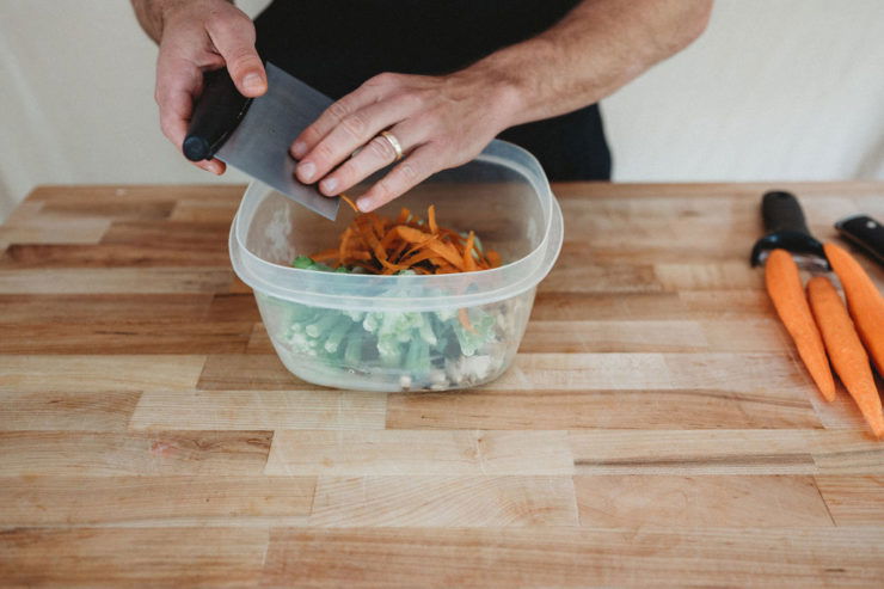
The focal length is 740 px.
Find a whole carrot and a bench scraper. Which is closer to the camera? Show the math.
Whole carrot: at (798, 318), depth: about 53.2 cm
Bench scraper: at (258, 132), depth: about 43.5 cm
Comparison: 43.5 < 53.2
Closer: bench scraper
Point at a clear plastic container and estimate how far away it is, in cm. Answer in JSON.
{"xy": [404, 306], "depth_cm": 43.1}
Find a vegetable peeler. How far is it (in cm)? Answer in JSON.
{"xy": [787, 232], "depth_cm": 60.2}
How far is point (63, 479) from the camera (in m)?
0.44
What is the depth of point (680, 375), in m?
0.51
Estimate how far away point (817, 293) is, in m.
0.55
